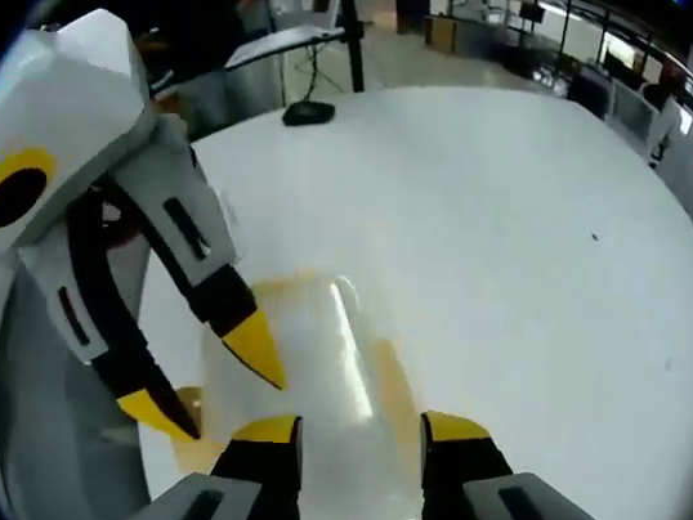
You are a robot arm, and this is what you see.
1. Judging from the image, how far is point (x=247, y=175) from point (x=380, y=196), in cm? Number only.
21
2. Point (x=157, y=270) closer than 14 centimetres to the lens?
No
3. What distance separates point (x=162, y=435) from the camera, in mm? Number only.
181
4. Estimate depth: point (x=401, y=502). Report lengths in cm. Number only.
14
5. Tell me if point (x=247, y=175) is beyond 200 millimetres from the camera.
Yes
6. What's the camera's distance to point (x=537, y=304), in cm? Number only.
22
